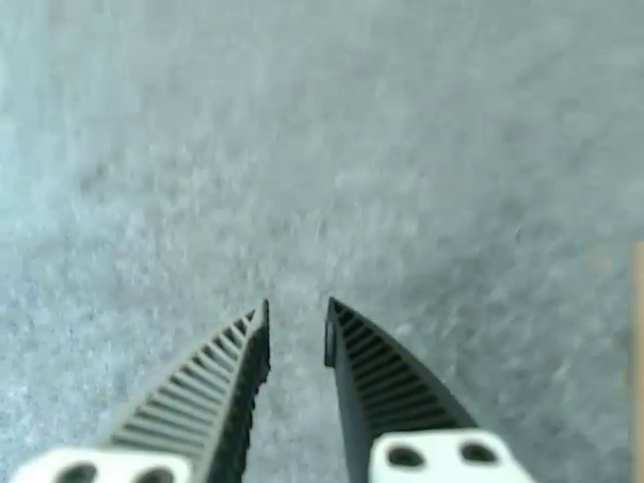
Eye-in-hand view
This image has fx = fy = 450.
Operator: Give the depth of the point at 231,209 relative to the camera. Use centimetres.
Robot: The depth is 24.0 cm.
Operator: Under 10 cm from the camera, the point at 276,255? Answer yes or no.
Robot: no
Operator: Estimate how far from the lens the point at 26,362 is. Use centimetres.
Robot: The point at 26,362 sits about 22.7 cm away.
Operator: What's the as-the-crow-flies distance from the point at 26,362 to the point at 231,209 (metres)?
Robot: The distance is about 0.127 m.
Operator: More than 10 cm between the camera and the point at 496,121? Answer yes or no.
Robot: yes
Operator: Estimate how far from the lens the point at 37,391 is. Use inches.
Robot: About 8.8 in.
